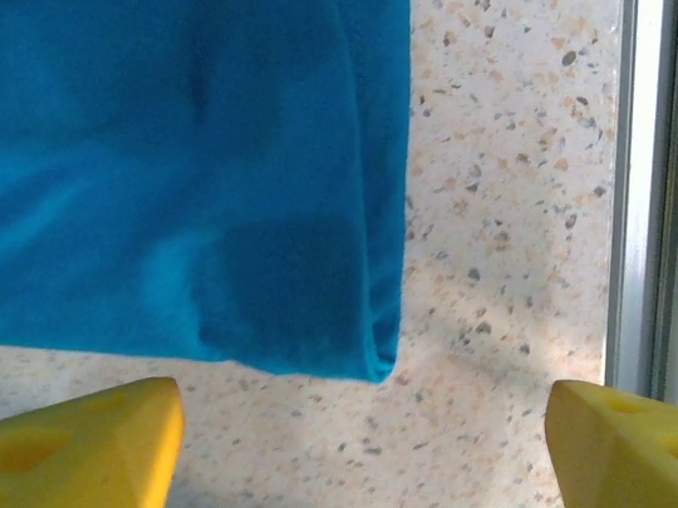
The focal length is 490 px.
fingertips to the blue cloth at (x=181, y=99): 4.9 cm to the left / 4.4 cm up / 6.4 cm forward
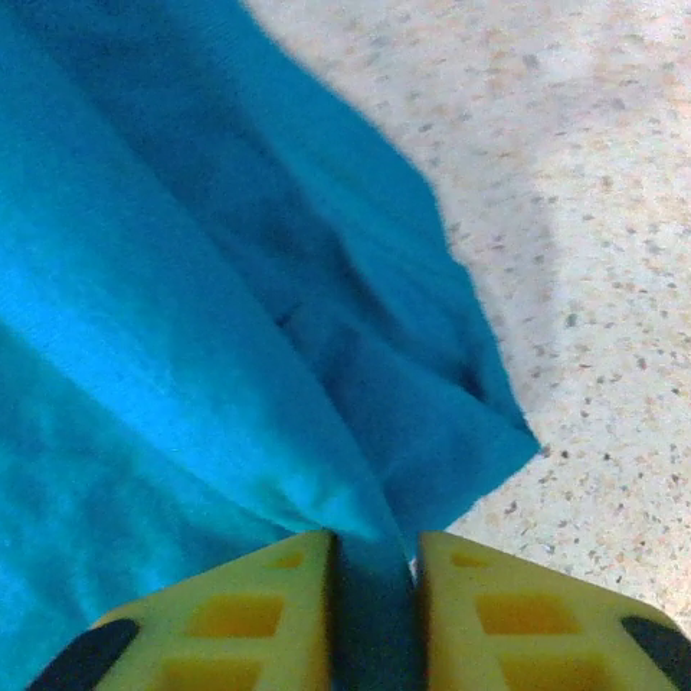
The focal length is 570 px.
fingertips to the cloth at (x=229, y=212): 3.1 cm to the left / 4.6 cm up / 5.3 cm forward
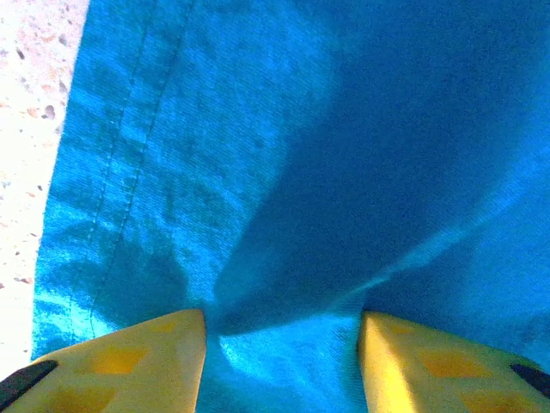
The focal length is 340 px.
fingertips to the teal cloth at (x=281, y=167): 0.0 cm to the right / 4.5 cm up / 0.7 cm forward
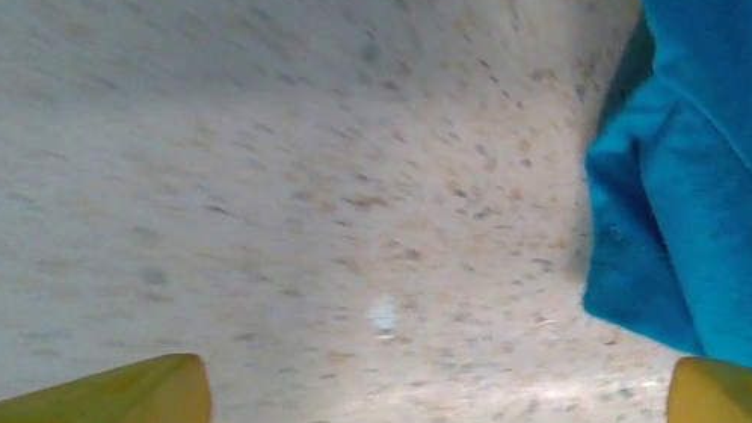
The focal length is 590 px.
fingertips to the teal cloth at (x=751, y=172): 7.3 cm to the right / 1.1 cm up / 5.5 cm forward
